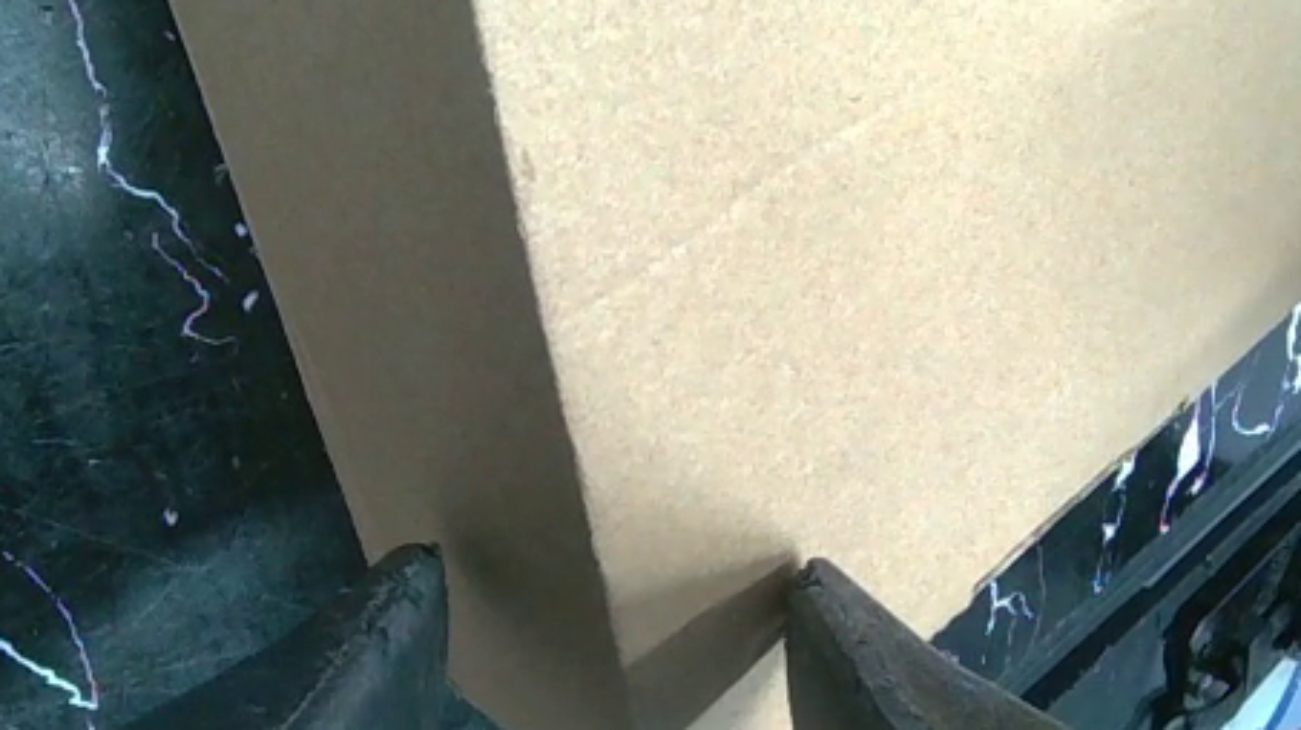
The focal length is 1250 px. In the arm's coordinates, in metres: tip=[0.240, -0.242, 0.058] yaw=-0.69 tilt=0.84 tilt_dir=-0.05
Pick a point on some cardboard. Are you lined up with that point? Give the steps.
Cardboard: at (782, 64)
Where the gripper would land, going straight down: (609, 576)
Gap right in the image ~ 0.007 m
Gap up in the image ~ 0.060 m
Image right, in the arm's axes = (cos(yaw), sin(yaw)) = (cos(-0.69), sin(-0.69)) = (0.771, -0.637)
Image up, in the arm's axes = (-sin(yaw), cos(yaw)) = (0.637, 0.771)
Move = gap right * image right + gap up * image up = 0.007 * (0.771, -0.637) + 0.060 * (0.637, 0.771) = (0.044, 0.042) m
New position = tip + move = (0.240, -0.242) + (0.044, 0.042) = (0.284, -0.200) m
Length of the move = sqrt(0.044**2 + 0.042**2) = 0.061 m
Lined up (within 0.02 m)? 0.061 >= 0.02, so no
